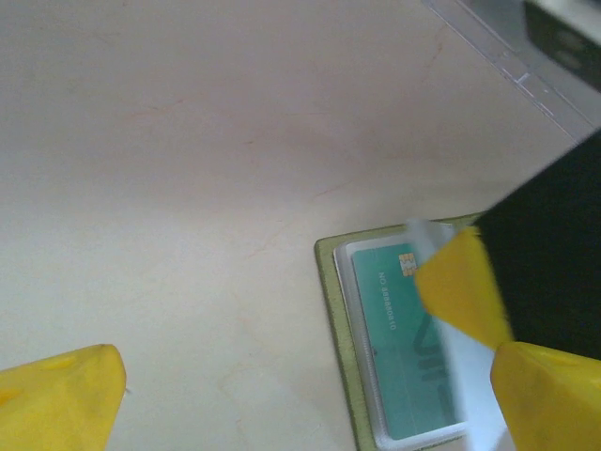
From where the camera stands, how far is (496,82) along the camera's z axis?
242 millimetres

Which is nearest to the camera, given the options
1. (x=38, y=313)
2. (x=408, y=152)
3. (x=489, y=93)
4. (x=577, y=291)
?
(x=577, y=291)

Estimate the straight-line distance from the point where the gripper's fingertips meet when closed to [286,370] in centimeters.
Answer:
8.2

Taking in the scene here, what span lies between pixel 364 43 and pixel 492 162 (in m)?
0.107

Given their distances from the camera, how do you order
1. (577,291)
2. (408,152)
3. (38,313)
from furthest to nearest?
(408,152), (38,313), (577,291)

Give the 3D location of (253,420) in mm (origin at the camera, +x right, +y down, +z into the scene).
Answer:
(-21, 86, 161)

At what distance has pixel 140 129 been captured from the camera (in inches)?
7.26

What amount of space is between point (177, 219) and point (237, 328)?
0.059 metres

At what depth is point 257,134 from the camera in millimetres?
197

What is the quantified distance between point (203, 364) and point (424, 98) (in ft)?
0.637

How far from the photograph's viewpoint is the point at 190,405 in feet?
0.517

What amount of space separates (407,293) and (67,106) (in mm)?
190

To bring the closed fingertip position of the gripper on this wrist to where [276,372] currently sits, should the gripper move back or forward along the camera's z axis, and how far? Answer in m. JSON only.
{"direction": "forward", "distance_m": 0.074}

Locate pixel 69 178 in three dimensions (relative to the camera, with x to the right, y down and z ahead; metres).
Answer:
(-0.109, -0.022, 0.171)

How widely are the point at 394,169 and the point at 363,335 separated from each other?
9.4 cm

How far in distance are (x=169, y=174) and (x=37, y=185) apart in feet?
0.192

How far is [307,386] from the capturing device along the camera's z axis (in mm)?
169

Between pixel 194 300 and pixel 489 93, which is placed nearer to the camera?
pixel 194 300

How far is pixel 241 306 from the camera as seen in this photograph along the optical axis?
172mm

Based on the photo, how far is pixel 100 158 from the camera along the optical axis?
177 mm

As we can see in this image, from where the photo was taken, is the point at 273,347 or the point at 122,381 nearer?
the point at 122,381

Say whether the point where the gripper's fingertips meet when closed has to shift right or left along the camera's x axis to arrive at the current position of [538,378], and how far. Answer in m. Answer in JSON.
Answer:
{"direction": "right", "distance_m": 0.048}

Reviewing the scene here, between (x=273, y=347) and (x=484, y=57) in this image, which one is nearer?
(x=273, y=347)

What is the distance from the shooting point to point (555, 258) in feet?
0.274

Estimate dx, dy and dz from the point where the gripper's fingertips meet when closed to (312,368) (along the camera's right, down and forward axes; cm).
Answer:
(0.4, 3.2, 7.8)

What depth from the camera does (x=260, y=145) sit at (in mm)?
196

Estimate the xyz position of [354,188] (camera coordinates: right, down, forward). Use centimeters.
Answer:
(2.9, -2.0, 20.0)
